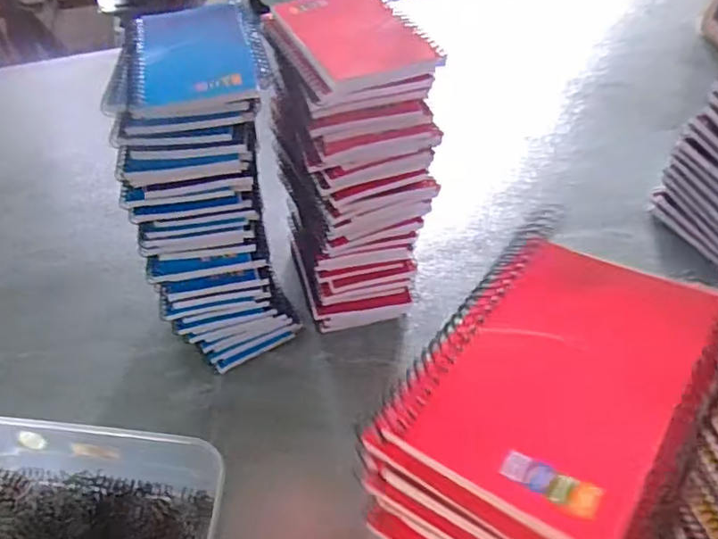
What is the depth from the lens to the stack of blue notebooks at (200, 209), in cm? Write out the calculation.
Opposite edges: (171, 11), (237, 367)
Real span across the line of sight ≈ 31.9 cm
Apparent span = √((237 − 171)² + (367 − 11)²) = 362 px
Focal length ≈ 610 px
Distance = focal length × real span ÷ apparent span = 610 × 31.9 ÷ 362 = 53.8 cm
